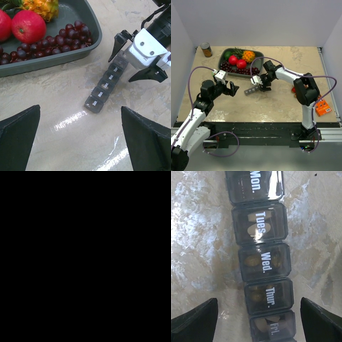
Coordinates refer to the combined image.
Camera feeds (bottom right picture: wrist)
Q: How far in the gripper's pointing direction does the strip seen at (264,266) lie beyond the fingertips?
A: The strip seen at (264,266) is 12 mm ahead.
